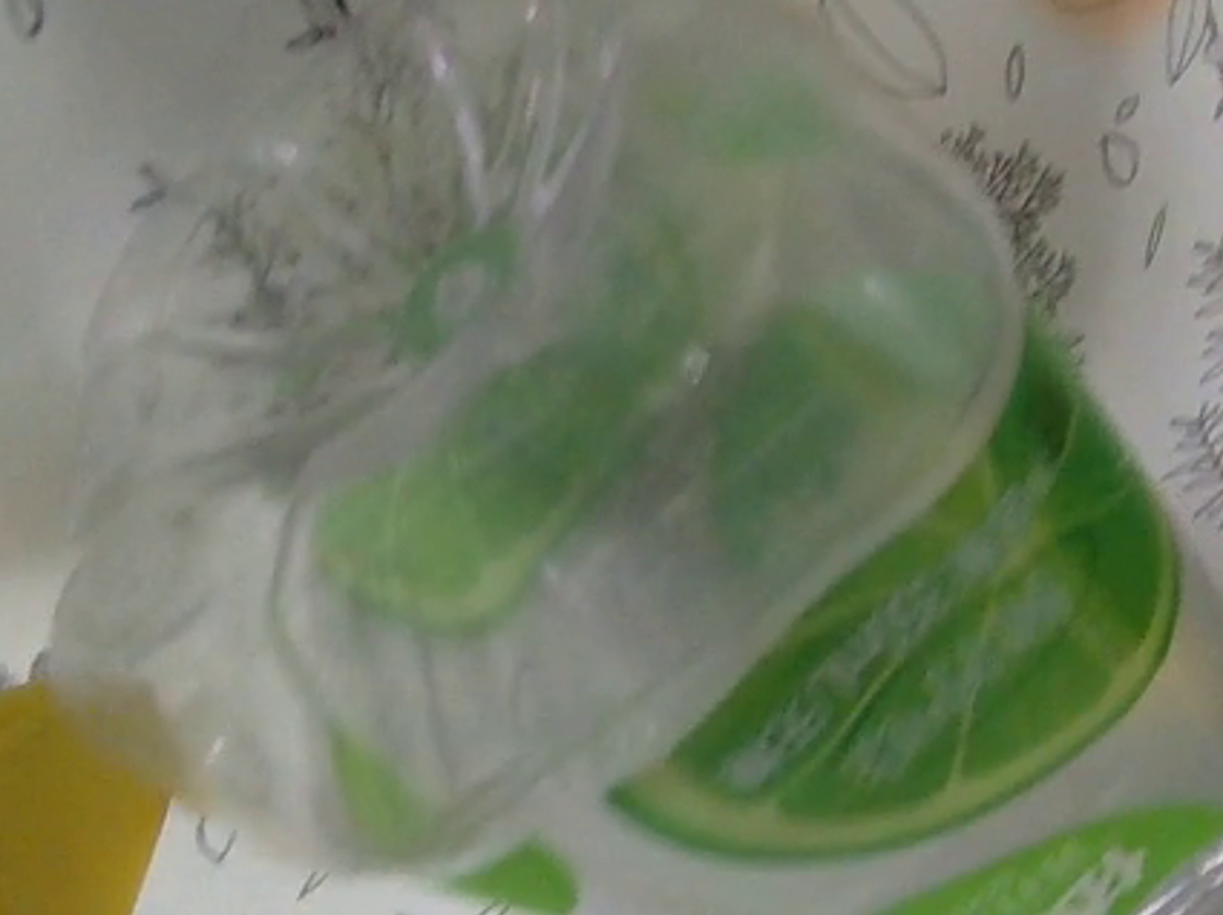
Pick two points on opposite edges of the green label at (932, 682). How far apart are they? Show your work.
True size ≈ 3.6 cm
Edges: (773, 859), (1133, 459)
Apparent size = √((1133 - 773)² + (859 - 459)²) = 538 px
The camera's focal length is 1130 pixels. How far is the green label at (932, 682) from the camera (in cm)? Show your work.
Depth = focal length × true size / apparent size = 1130 × 3.6 / 538 = 7.6 cm
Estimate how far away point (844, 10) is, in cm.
11.3
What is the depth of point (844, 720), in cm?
6.9
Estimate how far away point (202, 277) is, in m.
0.098
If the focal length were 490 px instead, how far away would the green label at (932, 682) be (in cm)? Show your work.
Depth = focal length × true size / apparent size = 490 × 3.6 / 538 = 3.3 cm
